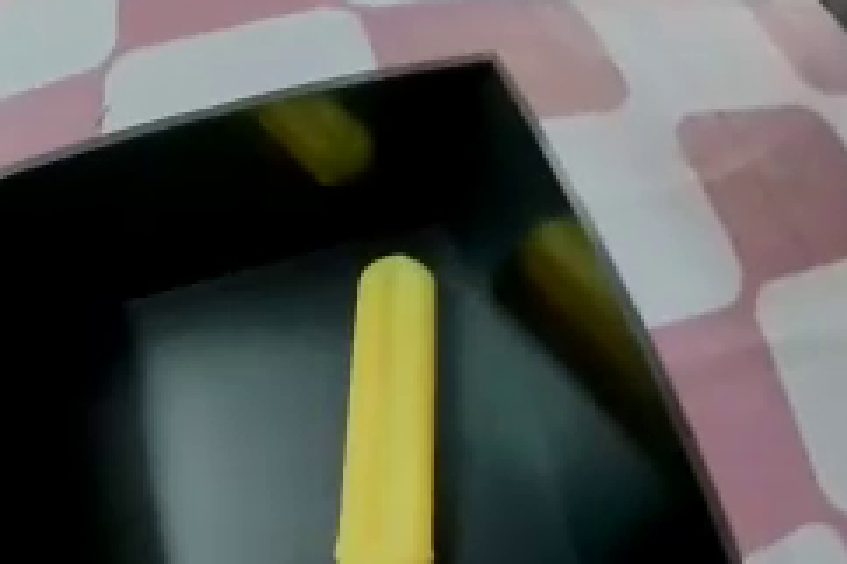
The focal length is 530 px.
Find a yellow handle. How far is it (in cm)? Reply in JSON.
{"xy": [383, 383], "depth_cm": 11.0}
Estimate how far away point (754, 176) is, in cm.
15.8
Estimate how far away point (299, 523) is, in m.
0.12
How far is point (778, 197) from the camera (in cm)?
15.5
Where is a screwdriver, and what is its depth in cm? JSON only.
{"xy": [383, 509], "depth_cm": 10.4}
